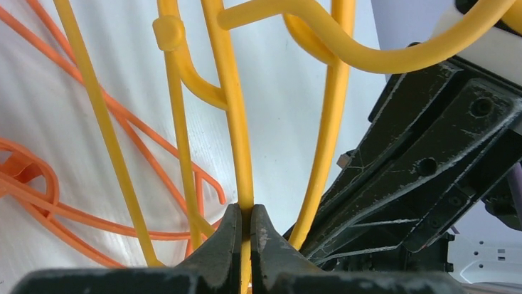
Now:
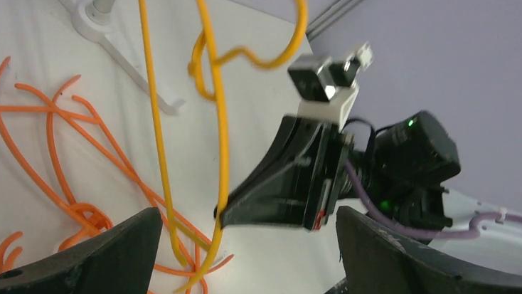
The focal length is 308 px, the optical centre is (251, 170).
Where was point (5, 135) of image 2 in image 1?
out of view
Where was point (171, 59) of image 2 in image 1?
out of view
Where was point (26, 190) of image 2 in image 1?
out of view
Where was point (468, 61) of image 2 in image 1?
out of view
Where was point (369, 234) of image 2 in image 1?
on the gripper
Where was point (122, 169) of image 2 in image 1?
[63, 66]
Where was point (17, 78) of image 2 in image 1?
out of view
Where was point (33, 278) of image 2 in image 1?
on the gripper
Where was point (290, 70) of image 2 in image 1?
out of view
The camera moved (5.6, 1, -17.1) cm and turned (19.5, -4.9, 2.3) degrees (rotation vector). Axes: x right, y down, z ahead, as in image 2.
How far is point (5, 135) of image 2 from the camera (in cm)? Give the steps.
In image 1: out of view, so can't triangulate
Estimated depth ≈ 33.0 cm
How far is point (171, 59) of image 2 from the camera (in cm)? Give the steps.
In image 1: out of view, so can't triangulate
Estimated depth ≈ 55.4 cm
